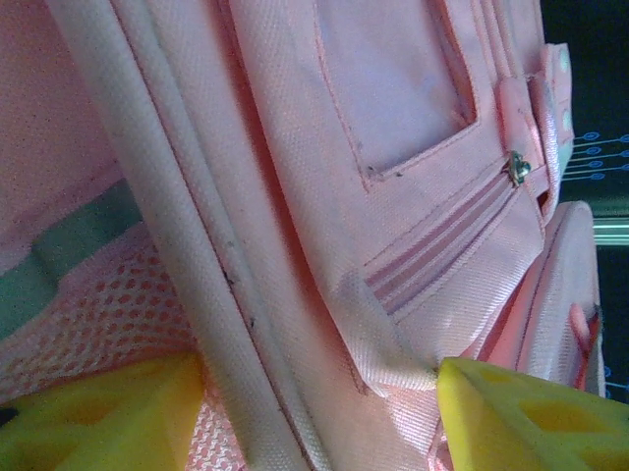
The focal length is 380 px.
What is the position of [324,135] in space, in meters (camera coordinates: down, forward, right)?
(-0.024, 0.092, 0.002)

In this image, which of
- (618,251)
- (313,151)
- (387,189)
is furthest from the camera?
(618,251)

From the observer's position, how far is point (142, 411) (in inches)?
2.53

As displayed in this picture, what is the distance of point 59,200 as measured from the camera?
73mm

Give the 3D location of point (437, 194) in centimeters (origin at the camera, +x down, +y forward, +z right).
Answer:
(-1.4, 12.9, 4.2)

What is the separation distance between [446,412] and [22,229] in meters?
0.10

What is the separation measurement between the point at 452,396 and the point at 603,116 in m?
0.55

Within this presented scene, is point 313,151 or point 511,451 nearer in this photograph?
point 511,451

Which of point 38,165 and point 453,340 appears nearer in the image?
point 38,165

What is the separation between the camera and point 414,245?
0.376ft

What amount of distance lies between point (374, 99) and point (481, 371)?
82mm

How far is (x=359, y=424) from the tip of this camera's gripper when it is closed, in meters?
0.02

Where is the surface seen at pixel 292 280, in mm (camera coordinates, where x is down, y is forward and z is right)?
(10, 83, -5)

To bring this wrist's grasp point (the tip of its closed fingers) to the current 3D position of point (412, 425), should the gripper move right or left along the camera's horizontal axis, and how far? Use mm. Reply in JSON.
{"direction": "right", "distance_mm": 27}

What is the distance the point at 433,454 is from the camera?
0.12 metres

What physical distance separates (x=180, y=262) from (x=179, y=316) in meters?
0.02

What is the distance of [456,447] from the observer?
0.270ft

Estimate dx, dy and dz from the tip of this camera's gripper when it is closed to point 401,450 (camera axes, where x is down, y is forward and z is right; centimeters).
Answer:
(2.6, 1.3, 2.3)

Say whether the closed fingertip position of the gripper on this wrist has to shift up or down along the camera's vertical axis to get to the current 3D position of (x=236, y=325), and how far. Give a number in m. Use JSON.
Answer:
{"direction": "up", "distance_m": 0.017}

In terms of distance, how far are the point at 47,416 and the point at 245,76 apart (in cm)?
7.1

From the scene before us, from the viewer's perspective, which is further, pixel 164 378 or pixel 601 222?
pixel 601 222

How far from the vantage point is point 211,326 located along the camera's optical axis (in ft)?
0.23

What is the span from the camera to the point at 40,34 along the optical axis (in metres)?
0.07

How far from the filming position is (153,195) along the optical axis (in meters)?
0.06

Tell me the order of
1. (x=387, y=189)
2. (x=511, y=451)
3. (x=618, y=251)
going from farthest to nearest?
(x=618, y=251)
(x=387, y=189)
(x=511, y=451)

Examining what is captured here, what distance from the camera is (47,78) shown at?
0.07 m

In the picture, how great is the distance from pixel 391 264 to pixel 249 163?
5.1 cm
